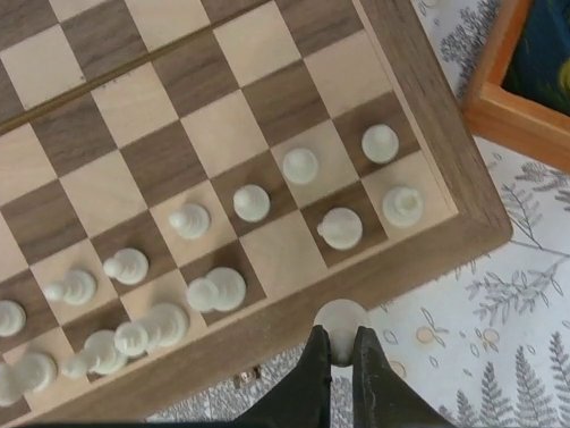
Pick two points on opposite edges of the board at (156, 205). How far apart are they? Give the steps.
Actual size: about 14.3 cm
Edges: (98, 86), (238, 373)
Apparent size = sqrt((238 - 98)^2 + (373 - 86)^2) = 319 px
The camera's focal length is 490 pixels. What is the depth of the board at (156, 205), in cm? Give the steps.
Distance = focal length * actual size / apparent size = 490 * 14.3 / 319 = 22.0 cm
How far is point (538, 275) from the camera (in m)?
0.249
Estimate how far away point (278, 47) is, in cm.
21.7
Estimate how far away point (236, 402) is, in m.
0.251
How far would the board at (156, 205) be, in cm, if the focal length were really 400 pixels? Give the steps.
Distance = focal length * actual size / apparent size = 400 * 14.3 / 319 = 17.9 cm
